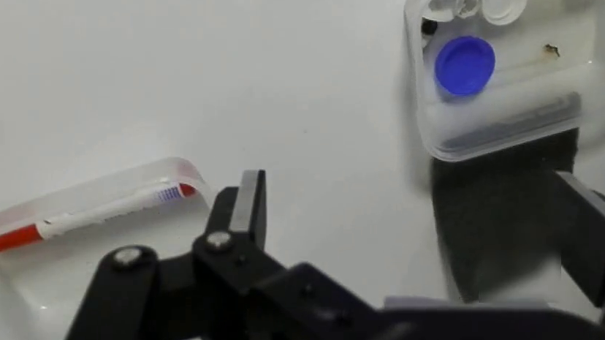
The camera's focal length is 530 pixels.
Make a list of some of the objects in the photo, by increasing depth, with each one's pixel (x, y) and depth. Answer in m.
- blue bottle cap: [464, 66], 0.351 m
- black cloth: [496, 224], 0.427 m

